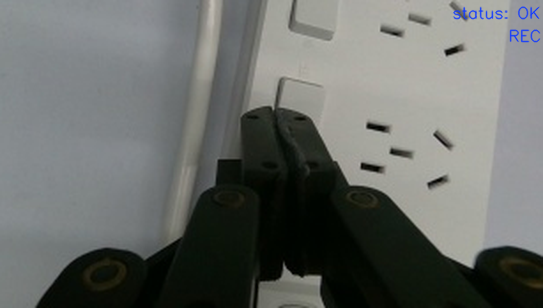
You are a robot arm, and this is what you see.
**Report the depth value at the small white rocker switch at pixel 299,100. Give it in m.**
Somewhere near 0.113m.

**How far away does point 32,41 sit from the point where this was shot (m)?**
About 0.116m from the camera.

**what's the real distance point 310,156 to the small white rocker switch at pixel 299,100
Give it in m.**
Roughly 0.038m in a straight line.

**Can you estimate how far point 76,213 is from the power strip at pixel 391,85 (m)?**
Around 0.107m, point to point.

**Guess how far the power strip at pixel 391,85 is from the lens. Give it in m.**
The depth is 0.122m.

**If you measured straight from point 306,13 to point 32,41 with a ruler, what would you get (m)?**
Close to 0.088m.

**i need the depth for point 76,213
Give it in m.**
0.118m or so.

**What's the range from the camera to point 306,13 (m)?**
The camera is 0.114m from point 306,13.

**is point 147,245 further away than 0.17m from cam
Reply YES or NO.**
NO

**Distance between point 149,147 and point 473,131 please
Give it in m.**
The distance is about 0.106m.

